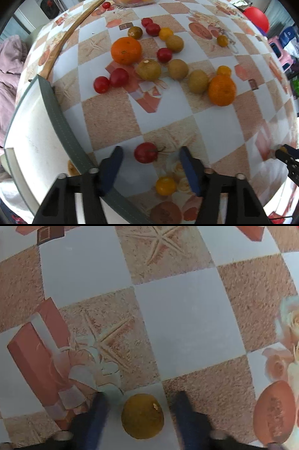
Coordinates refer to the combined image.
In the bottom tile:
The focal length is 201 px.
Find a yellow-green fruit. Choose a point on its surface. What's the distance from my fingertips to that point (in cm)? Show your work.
Where the fingertips would meet: at (141, 402), depth ≈ 12.9 cm
Yellow-green fruit: at (143, 420), depth ≈ 10.6 cm
Forward = object depth - fingertip depth = 10.6 - 12.9 = -2.3 cm
Right of the fingertips ≈ 0.1 cm
Down from the fingertips ≈ 0.4 cm
Total distance = sqrt(forward^2 + right^2 + down^2) = sqrt((-2.3)^2 + 0.1^2 + 0.4^2) = 2.3 cm
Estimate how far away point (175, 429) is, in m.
0.12
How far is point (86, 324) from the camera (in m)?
0.13
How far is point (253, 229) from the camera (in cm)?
12.6
